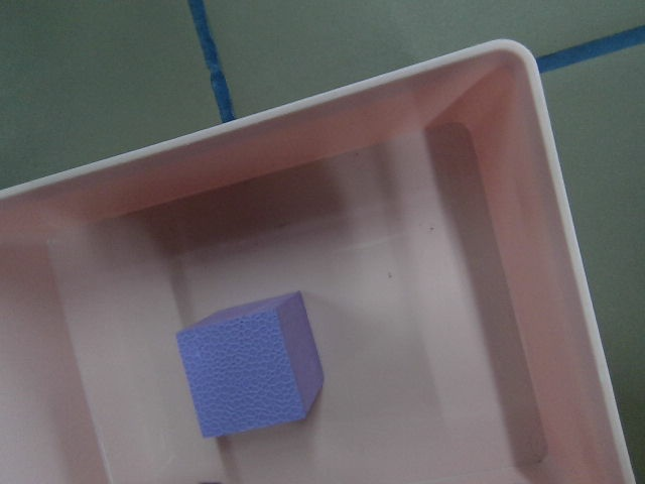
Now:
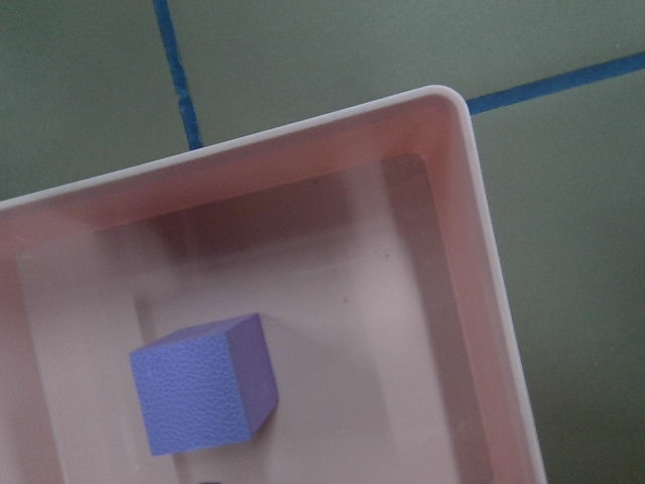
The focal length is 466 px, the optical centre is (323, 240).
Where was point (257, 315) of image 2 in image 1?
[299, 293]
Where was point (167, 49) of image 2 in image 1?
[197, 23]
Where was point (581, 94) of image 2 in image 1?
[631, 55]
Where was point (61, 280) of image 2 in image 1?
[95, 264]
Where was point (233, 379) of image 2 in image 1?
[285, 357]
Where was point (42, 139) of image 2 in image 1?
[70, 120]
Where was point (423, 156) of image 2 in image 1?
[468, 124]
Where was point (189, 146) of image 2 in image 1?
[222, 121]
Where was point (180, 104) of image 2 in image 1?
[212, 79]
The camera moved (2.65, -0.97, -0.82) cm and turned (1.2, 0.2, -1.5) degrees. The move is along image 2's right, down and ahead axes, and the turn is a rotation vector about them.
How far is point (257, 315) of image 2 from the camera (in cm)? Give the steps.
Match in image 1: (299, 293)
Lens distortion: small
Corrected for the turn = (299, 293) rotated by (-1.2, -0.2, 1.5) degrees = (296, 302)
Shift in x = 296 − 257 = 39 px
Pixels from centre = 296 − 323 = -27 px
Depth = (focal length × move right − pixels from centre × move ahead) ÷ shift = (466 × 2.65 − (-27) × (-0.82)) ÷ 39 = (1234.9 − 22.14) ÷ 39 = 1212.76 ÷ 39 = 31.1 cm
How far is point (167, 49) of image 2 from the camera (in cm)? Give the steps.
Match in image 1: (197, 23)
Lens distortion: small
Corrected for the turn = (197, 23) rotated by (-1.2, -0.2, 1.5) degrees = (202, 31)
Shift in x = 202 − 167 = 35 px
Pixels from centre = 202 − 323 = -121 px
Depth = (focal length × move right − pixels from centre × move ahead) ÷ shift = (466 × 2.65 − (-121) × (-0.82)) ÷ 35 = (1234.9 − 99.22) ÷ 35 = 1135.68 ÷ 35 = 32.4 cm
